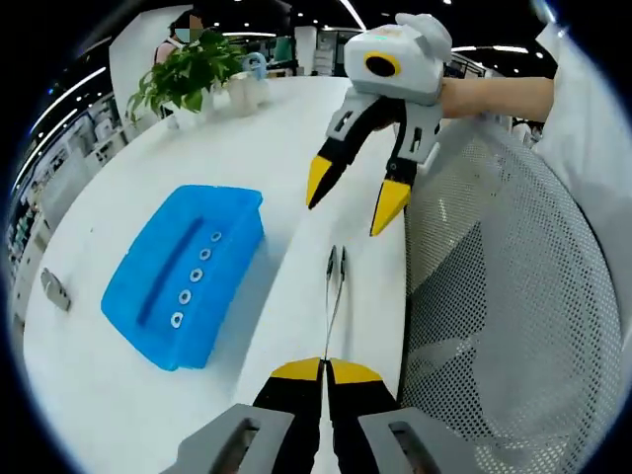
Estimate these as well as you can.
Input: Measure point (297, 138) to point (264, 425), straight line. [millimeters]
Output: 431mm
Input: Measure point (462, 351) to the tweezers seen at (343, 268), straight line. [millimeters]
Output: 145mm
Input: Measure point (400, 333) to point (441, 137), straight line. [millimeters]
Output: 281mm
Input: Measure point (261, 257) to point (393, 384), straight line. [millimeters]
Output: 169mm
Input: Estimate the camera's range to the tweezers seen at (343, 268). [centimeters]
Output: 20cm
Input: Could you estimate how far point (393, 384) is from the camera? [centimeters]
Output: 14cm
